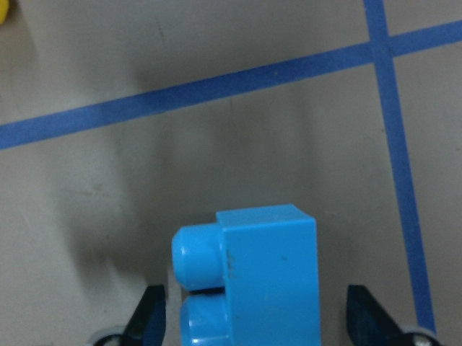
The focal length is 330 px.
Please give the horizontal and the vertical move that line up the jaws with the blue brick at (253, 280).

Shift it 0.4 centimetres left and 1.9 centimetres up.

